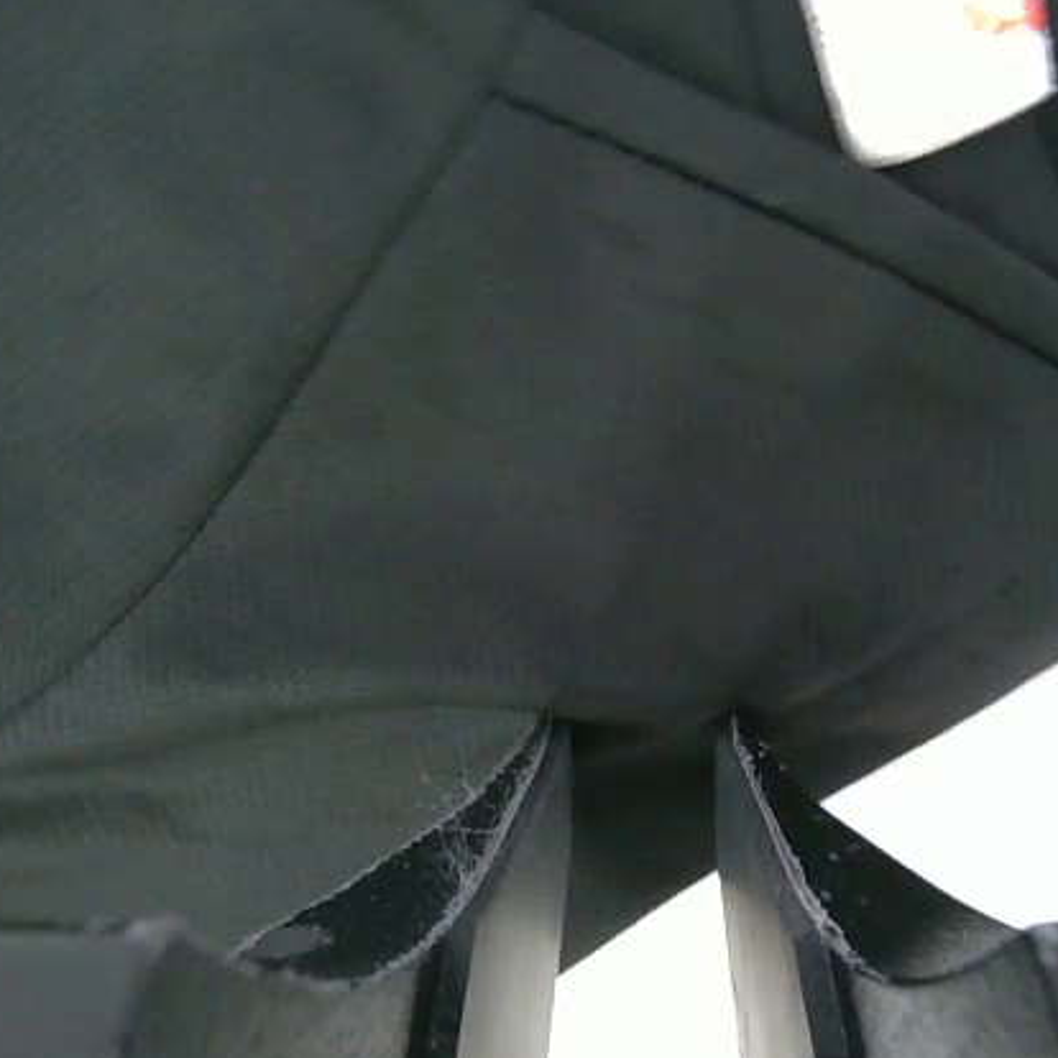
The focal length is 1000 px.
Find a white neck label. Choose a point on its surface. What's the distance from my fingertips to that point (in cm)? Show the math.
Where the fingertips would meet: pixel (639, 745), depth ≈ 14.9 cm
White neck label: pixel (926, 67), depth ≈ 12.2 cm
Ahead = object depth - fingertip depth = 12.2 - 14.9 = -2.7 cm
Right of the fingertips ≈ 3.6 cm
Down from the fingertips ≈ -8.7 cm
Distance = sqrt(ahead^2 + right^2 + down^2) = sqrt((-2.7)^2 + 3.6^2 + (-8.7)^2) = 9.8 cm
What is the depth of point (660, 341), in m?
0.130
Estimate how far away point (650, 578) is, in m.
0.141
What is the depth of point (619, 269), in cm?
12.7
